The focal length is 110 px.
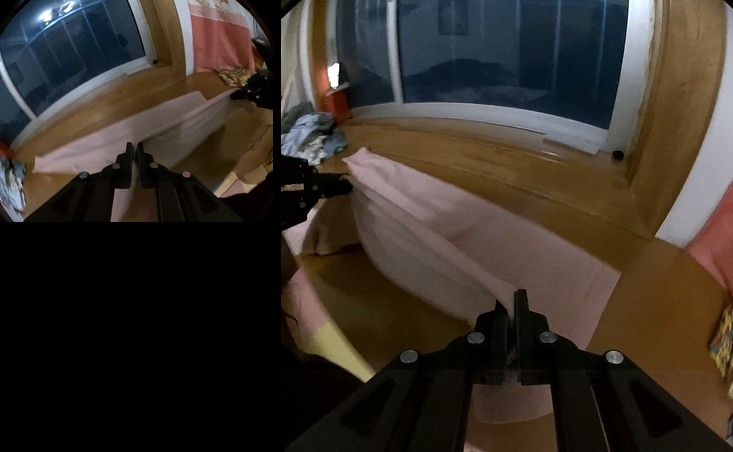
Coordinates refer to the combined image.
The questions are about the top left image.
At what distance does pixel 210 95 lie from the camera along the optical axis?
41.0cm

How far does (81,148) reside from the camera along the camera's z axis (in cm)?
40.2

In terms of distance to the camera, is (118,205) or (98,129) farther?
(98,129)

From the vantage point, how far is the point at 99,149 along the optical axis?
0.385 m

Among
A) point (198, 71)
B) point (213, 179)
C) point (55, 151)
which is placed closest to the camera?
point (213, 179)

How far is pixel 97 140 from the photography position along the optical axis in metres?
0.410

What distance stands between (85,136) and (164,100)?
400mm

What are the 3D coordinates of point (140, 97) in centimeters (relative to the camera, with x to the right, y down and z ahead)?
(2.5, -9.0, 51.6)

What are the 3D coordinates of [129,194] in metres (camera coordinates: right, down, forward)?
(-0.018, 0.240, 0.252)

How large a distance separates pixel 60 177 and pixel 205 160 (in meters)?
0.590

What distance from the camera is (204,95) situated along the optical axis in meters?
0.425

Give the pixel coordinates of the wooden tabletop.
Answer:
(106, 106)

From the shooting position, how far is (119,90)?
0.488 meters

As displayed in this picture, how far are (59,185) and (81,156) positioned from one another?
207mm

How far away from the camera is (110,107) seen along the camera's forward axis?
486 millimetres

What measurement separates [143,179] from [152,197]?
0.255 metres

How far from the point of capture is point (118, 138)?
1.289 ft

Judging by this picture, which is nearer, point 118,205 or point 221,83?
point 118,205

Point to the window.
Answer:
(68,59)
